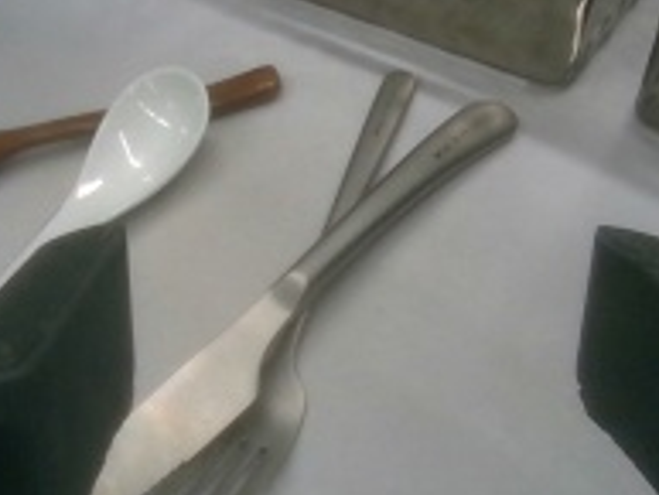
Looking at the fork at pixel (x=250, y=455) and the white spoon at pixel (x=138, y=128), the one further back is the white spoon.
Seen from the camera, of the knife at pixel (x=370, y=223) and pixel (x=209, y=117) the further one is pixel (x=209, y=117).
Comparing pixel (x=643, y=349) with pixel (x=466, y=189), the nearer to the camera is pixel (x=643, y=349).
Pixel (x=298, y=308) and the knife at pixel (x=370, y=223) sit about 0.038 m from each other.
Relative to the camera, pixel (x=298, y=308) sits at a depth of 0.220 m.
